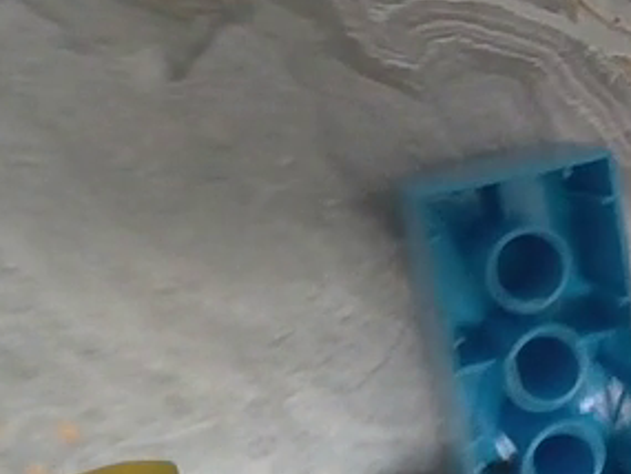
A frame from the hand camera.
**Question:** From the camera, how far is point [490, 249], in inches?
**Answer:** 5.1 inches

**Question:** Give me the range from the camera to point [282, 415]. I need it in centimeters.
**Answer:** 15.5 centimeters

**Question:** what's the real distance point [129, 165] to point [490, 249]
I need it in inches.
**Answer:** 2.4 inches

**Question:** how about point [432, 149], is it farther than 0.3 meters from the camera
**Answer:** no

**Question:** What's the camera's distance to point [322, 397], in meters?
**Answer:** 0.155 meters

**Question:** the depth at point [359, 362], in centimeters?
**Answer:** 15.4 centimeters

